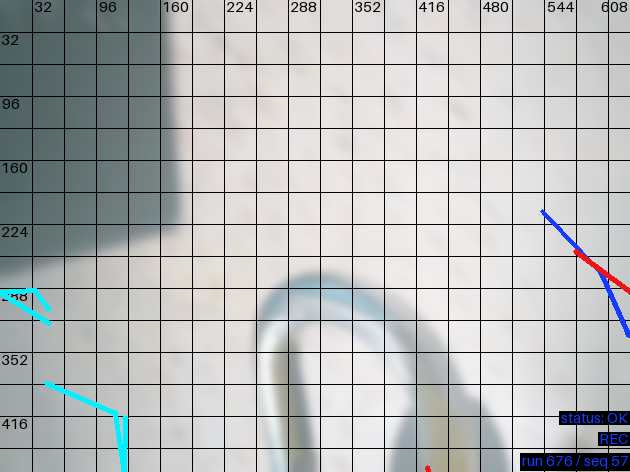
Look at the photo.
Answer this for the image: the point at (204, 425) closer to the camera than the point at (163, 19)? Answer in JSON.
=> {"value": false}
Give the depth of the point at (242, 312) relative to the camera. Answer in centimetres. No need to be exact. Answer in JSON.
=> {"value_cm": 19}
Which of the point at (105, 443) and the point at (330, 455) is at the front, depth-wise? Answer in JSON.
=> {"value": "point at (330, 455)"}
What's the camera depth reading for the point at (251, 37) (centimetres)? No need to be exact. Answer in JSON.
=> {"value_cm": 15}
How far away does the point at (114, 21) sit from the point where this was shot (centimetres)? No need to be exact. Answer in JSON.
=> {"value_cm": 17}
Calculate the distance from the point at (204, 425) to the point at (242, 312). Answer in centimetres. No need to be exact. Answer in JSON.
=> {"value_cm": 5}
